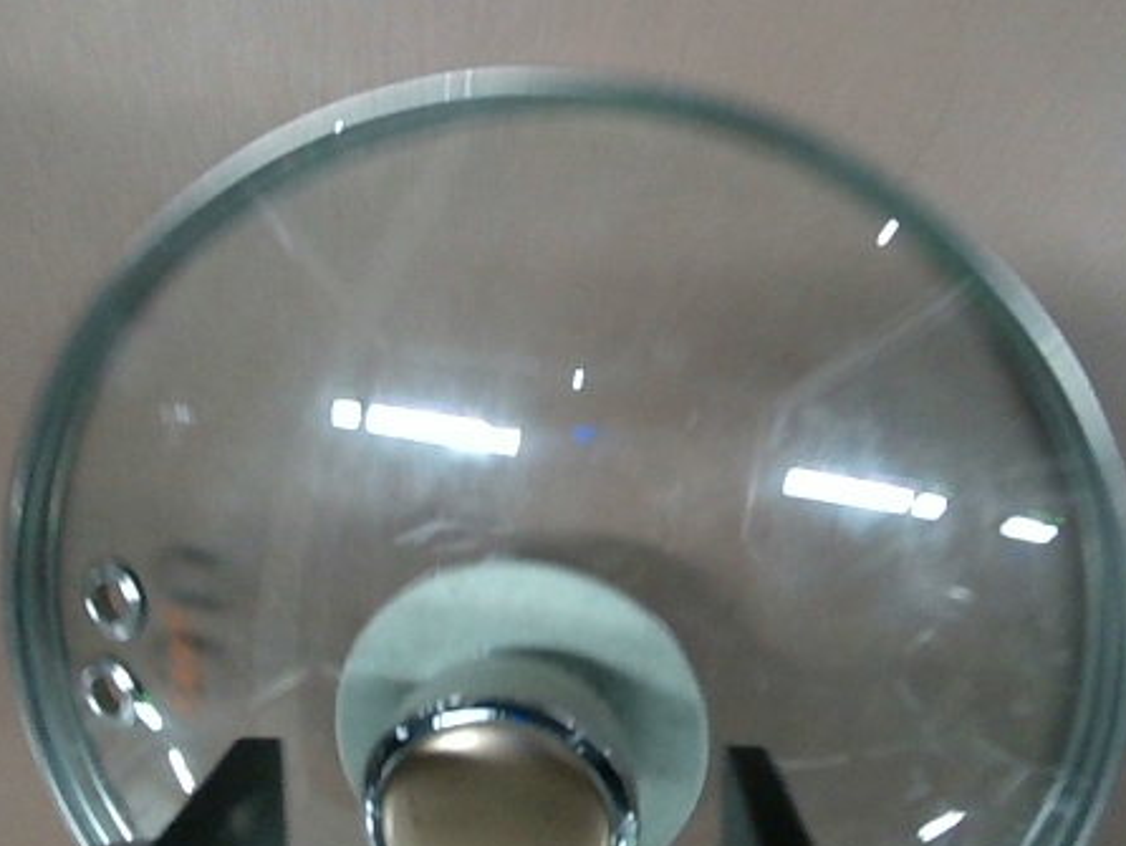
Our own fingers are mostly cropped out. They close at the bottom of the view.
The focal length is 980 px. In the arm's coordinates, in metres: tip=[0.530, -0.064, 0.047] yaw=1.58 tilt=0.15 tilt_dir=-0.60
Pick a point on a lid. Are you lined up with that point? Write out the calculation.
Lid: at (536, 438)
Going straight down, the gripper lands at: (501, 817)
Gap right in the image ≈ 0.001 m
Gap up in the image ≈ 0.054 m
Image right, in the arm's axes = (cos(yaw), sin(yaw)) = (cos(1.58), sin(1.58)) = (-0.009, 1.000)
Image up, in the arm's axes = (-sin(yaw), cos(yaw)) = (-1.000, -0.009)
Move = gap right × image right + gap up × image up = 0.001 × (-0.009, 1.000) + 0.054 × (-1.000, -0.009) = (-0.054, 0.001) m
Target = tip + move = (0.530, -0.064) + (-0.054, 0.001) = (0.476, -0.063) m
Length of the move = √((-0.054)² + 0.001²) = 0.054 m
Lined up (within 0.02 m)? 0.054 ≥ 0.02, so no
